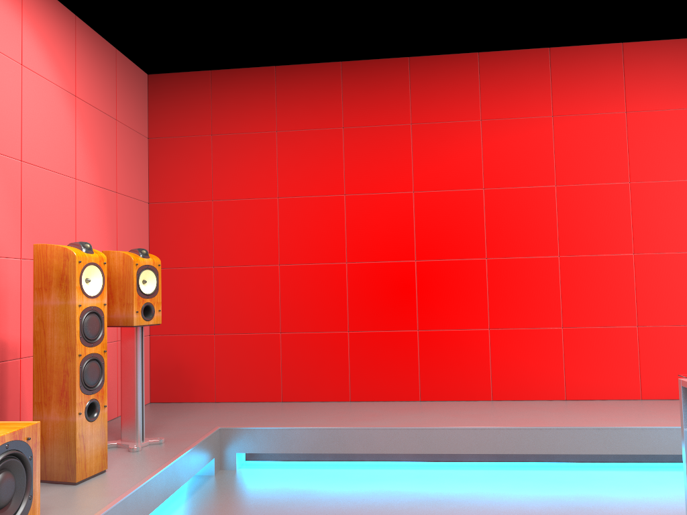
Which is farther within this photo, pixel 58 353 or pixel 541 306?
pixel 541 306

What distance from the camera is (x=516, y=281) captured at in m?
4.20

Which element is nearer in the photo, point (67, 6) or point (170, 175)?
point (67, 6)

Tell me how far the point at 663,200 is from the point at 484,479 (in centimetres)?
233

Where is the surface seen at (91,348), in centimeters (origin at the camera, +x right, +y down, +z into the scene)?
(-112, 41, 265)

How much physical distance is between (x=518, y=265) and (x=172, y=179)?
264cm

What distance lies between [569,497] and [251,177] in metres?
2.95

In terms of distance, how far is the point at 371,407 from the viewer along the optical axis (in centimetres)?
406

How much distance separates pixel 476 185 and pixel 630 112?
118 centimetres

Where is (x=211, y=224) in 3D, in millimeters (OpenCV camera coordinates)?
(-987, -244, 4455)

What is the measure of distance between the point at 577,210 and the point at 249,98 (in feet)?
8.28

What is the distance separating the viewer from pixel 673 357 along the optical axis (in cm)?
406

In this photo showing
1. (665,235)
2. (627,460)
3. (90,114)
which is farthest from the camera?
(665,235)

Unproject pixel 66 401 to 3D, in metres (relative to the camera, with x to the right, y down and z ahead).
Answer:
(-1.19, 0.62, 2.56)

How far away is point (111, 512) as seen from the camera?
7.40 ft

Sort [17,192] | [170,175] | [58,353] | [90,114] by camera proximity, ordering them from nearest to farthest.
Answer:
[58,353] < [17,192] < [90,114] < [170,175]

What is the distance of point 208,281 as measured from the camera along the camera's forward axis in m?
4.44

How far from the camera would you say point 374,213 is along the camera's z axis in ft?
14.2

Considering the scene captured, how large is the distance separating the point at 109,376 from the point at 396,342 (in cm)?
194

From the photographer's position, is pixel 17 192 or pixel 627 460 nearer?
pixel 17 192

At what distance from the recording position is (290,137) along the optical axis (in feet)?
14.5

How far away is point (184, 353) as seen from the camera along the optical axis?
14.5 feet

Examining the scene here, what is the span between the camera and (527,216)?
4.21 m
